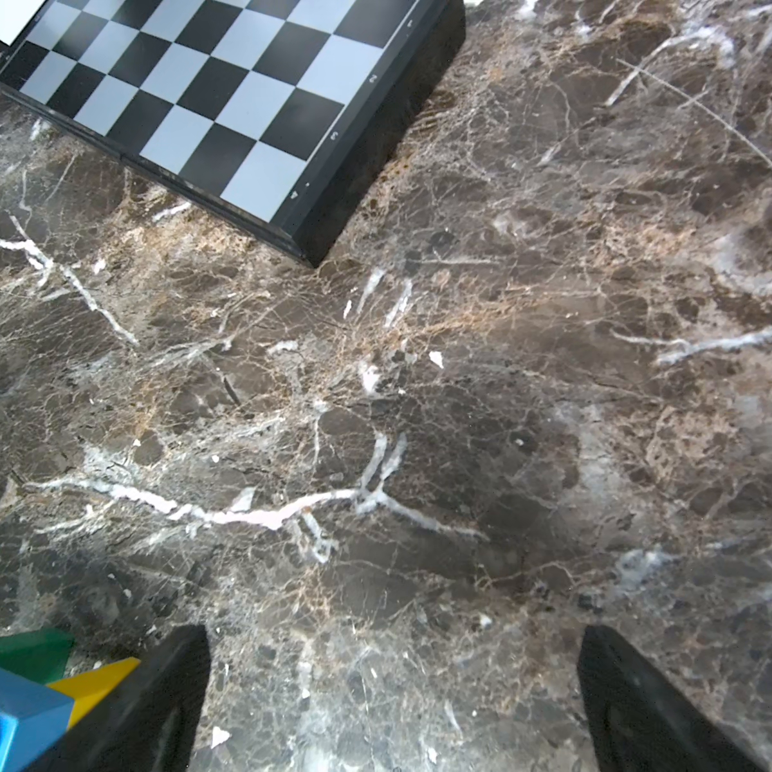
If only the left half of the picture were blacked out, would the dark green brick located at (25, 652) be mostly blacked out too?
Yes
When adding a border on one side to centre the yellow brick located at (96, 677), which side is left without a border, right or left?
Right
